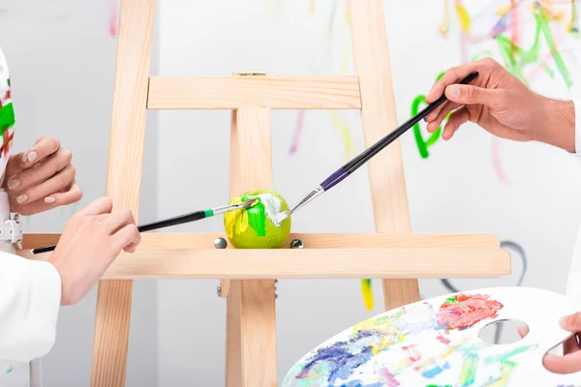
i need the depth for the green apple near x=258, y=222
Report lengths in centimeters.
121.8cm

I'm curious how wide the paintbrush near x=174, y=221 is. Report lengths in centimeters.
0.9cm

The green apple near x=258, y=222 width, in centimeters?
7.6cm

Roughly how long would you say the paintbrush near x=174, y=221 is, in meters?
0.258m

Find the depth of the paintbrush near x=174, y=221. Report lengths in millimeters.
1182mm

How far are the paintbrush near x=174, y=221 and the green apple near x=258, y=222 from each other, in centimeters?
9.7cm

